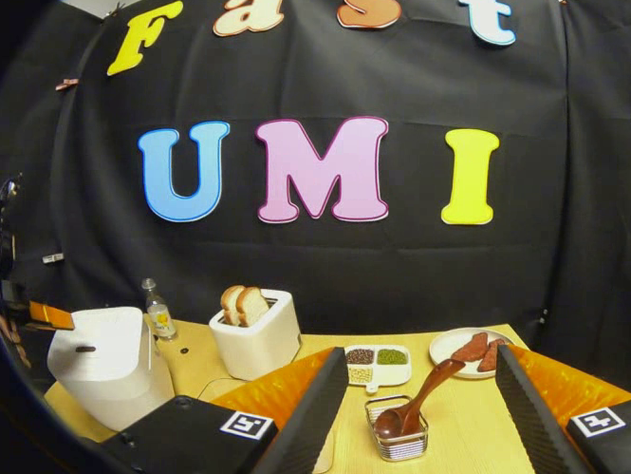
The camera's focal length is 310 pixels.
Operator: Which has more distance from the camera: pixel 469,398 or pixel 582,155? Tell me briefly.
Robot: Pixel 582,155 is further away.
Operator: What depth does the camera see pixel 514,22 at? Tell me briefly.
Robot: I'd estimate 64.3 centimetres.
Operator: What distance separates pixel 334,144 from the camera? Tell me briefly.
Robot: Roughly 79.7 centimetres.
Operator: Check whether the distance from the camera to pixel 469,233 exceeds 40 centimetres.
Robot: yes
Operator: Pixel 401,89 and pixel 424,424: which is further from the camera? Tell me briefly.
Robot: Pixel 401,89 is further away.
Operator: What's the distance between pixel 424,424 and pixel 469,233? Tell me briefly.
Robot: 64.6 centimetres or so.
